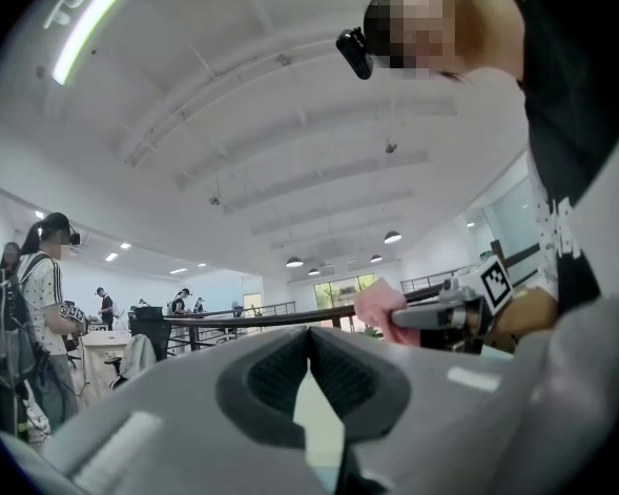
Camera distance of the spot at pixel (322, 157)?
A. 219 cm
B. 308 cm

B.

How do the spot at pixel (282, 169) and the spot at pixel (339, 238) compare, which is closer to the camera?
A. the spot at pixel (282, 169)
B. the spot at pixel (339, 238)

A.

Would you say the spot at pixel (305, 285) is behind the spot at pixel (260, 145), depth-wise, from the camera's view?
A. Yes
B. No

A.

Seen from the camera, which is farther off, the spot at pixel (291, 234) or the spot at pixel (259, 140)?
A. the spot at pixel (291, 234)
B. the spot at pixel (259, 140)

A.

Estimate, in the real 3D scene, the distance from the spot at pixel (305, 285) to the spot at pixel (322, 157).
A. 2612 cm
B. 585 cm
C. 1237 cm
D. 277 cm

B.

For the log: distance between the spot at pixel (339, 238) and the spot at pixel (282, 169)?
A. 820 cm
B. 413 cm
C. 1629 cm

B.

Report the point-to-point distance between the spot at pixel (260, 145) and the spot at pixel (259, 140).
A. 10 cm
B. 5 cm
C. 1 cm
D. 2 cm

A.

